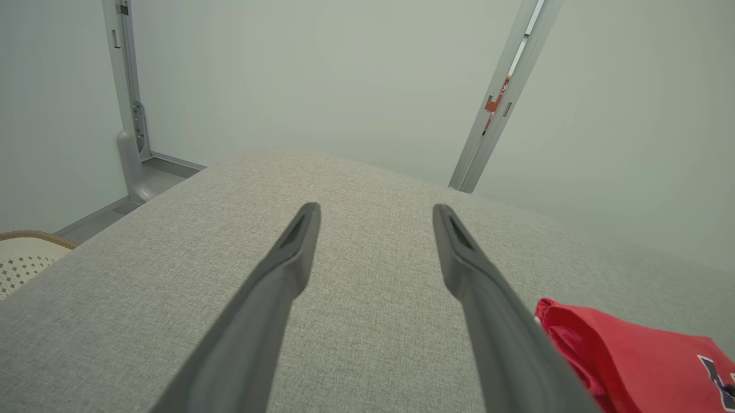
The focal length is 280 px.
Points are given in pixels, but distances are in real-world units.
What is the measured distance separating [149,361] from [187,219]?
0.151 m

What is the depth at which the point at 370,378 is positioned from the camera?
0.192 meters

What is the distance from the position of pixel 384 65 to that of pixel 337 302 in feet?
2.052

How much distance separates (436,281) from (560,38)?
0.653 meters

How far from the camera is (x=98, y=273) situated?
0.219 meters

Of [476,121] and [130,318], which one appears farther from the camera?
[476,121]

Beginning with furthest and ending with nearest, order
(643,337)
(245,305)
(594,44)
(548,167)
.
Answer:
(548,167) > (594,44) > (643,337) > (245,305)

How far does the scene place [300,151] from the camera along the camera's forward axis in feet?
1.656

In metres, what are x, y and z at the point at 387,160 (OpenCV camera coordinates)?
(0.062, -0.102, 0.807)

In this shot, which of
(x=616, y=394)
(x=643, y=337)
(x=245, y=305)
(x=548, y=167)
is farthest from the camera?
(x=548, y=167)

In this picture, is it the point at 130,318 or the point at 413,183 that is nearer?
the point at 130,318

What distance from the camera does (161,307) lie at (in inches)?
8.00

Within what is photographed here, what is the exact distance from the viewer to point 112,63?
22.28 inches

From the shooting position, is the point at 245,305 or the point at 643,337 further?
the point at 643,337

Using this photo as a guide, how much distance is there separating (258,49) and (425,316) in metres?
0.774

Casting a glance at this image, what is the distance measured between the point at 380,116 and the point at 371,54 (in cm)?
15.2

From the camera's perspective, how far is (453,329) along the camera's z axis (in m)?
0.234

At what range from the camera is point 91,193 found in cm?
61.3

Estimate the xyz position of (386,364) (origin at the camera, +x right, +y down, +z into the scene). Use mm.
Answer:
(14, 123, 201)

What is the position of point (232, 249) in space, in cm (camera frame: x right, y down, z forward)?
(-12.6, 5.1, 26.3)

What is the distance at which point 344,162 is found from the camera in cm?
49.5

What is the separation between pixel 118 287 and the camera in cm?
21.0

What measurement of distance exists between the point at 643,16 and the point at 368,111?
2.081 ft
